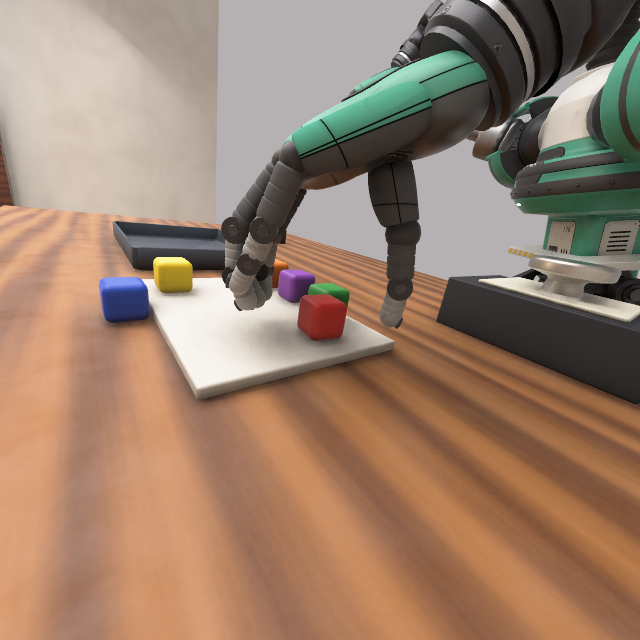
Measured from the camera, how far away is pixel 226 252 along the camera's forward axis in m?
0.174

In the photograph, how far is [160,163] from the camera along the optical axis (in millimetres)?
2882

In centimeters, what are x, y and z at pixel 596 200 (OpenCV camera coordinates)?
(44.9, -19.4, 48.1)

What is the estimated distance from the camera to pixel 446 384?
0.195 m

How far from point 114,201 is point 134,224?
2934 mm

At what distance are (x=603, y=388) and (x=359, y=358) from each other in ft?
0.595

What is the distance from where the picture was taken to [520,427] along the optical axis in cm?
16.2

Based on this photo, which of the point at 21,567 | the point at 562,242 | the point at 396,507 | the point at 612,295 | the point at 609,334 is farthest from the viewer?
the point at 562,242

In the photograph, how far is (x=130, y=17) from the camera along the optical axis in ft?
7.918

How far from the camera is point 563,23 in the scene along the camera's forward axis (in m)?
0.115

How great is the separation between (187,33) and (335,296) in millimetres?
3717

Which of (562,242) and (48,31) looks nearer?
(562,242)

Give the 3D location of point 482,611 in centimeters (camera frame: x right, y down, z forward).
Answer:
(4.4, 8.0, 8.1)

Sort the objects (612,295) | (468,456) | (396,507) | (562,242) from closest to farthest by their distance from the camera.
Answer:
(396,507) → (468,456) → (612,295) → (562,242)

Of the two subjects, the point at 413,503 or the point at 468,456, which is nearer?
the point at 413,503

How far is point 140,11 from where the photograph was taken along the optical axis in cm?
243.5

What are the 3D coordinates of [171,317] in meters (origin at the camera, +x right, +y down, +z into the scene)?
(-0.107, -0.002, 0.213)

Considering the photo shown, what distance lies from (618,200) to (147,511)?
0.689m

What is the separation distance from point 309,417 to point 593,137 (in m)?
0.664

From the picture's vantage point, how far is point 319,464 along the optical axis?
12.0 centimetres

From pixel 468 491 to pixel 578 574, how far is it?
0.116ft

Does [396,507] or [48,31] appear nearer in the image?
[396,507]

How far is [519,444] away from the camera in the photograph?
0.149 meters
